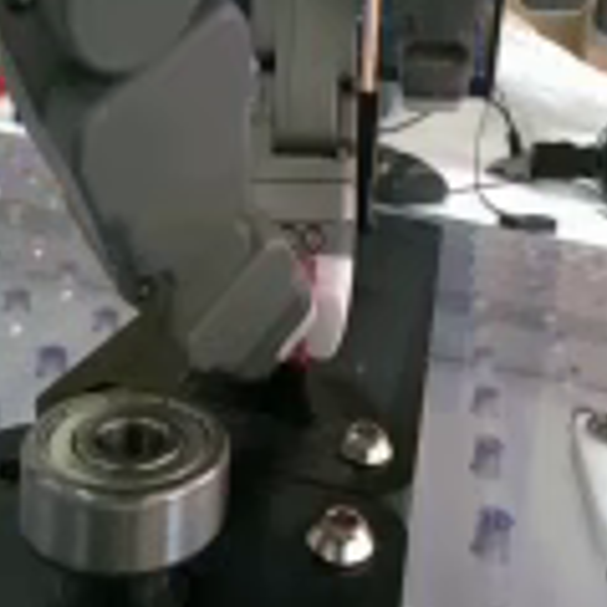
### Pixel <277, 431> and pixel <553, 186>: how much farther off is the second one (centimetres)?
The depth offset of pixel <553, 186> relative to pixel <277, 431> is 81.3 cm.

### Do you think the shiny metal bearing @ <124, 487> or pixel <604, 175> is closer to the camera?
The nearer to the camera, of the shiny metal bearing @ <124, 487> and pixel <604, 175>, is the shiny metal bearing @ <124, 487>.

### Need to know if pixel <369, 359> is further from the camera than pixel <7, 293>. Yes or no?
No

